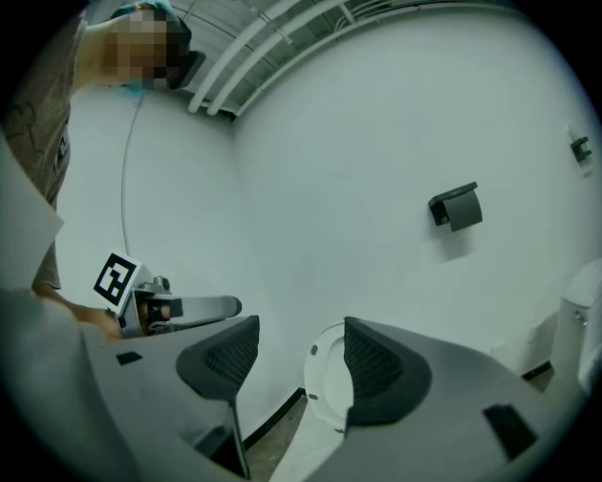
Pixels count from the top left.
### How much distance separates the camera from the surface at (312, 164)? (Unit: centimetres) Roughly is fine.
73

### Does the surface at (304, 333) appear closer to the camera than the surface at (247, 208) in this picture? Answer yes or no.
yes

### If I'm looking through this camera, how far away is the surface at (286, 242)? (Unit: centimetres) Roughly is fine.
86

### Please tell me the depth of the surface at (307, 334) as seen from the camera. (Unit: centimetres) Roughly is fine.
80

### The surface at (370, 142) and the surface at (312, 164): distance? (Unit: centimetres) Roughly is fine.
31

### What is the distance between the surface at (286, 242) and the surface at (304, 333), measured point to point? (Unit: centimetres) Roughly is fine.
58

